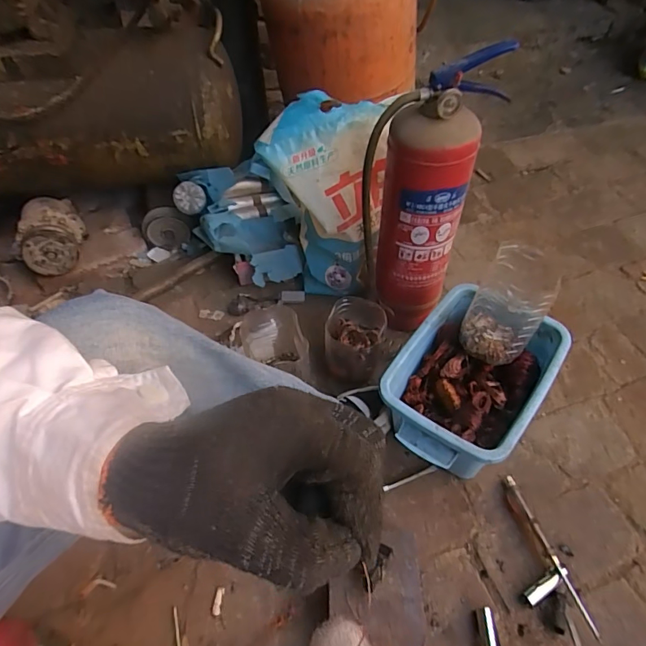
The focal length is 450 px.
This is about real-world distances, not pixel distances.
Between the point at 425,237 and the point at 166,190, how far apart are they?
2.035 ft

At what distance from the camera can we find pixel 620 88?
4.159 ft

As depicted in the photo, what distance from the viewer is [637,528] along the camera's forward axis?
2.105ft

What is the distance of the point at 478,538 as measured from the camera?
25.47 inches

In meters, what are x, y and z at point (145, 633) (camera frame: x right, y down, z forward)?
(-0.243, 0.425, 0.614)

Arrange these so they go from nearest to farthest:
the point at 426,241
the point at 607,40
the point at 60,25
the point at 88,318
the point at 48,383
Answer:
the point at 48,383 → the point at 88,318 → the point at 426,241 → the point at 60,25 → the point at 607,40

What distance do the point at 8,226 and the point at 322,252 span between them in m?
0.800

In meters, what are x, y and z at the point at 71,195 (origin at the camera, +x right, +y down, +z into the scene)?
(-0.570, -0.290, 1.020)

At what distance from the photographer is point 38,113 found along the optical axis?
0.822m

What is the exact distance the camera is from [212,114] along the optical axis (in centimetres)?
87.0

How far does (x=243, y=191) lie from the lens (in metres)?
1.024

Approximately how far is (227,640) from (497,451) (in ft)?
1.429

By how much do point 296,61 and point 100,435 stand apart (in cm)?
89.0

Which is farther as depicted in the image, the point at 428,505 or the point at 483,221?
the point at 483,221

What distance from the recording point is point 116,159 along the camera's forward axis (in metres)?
0.905

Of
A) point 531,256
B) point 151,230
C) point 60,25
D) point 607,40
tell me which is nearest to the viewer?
point 531,256

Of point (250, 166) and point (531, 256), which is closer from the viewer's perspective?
point (531, 256)

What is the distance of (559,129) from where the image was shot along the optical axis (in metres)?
1.211

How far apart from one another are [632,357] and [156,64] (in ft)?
3.352

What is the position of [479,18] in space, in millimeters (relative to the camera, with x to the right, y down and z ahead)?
(486, -948, 1399)

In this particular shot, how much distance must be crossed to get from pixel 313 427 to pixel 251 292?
766 millimetres

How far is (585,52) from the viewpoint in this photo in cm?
136.4

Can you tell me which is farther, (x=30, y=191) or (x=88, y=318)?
(x=30, y=191)
